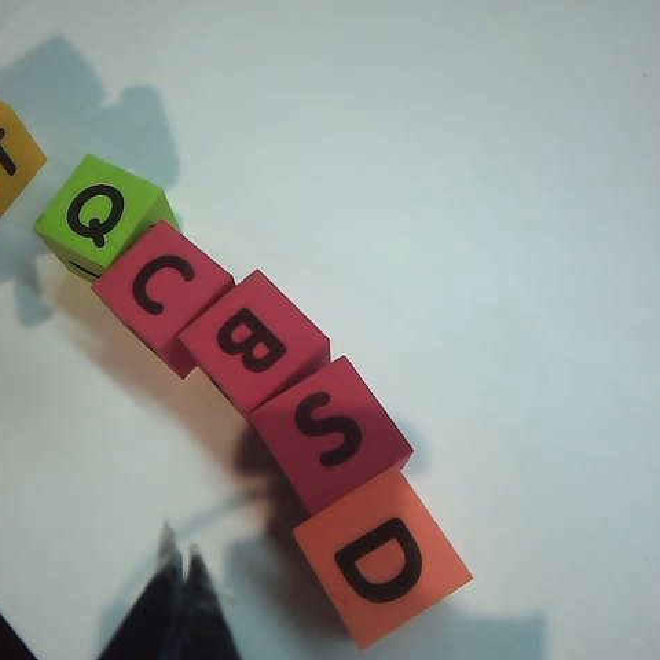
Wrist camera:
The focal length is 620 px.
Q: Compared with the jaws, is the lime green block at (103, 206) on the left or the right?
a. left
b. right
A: a. left
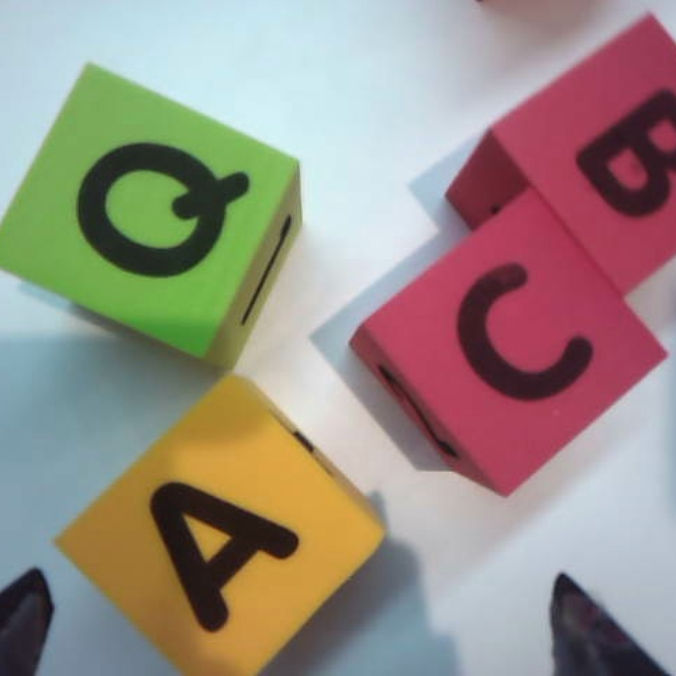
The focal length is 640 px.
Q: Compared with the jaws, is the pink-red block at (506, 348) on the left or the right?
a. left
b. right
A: b. right
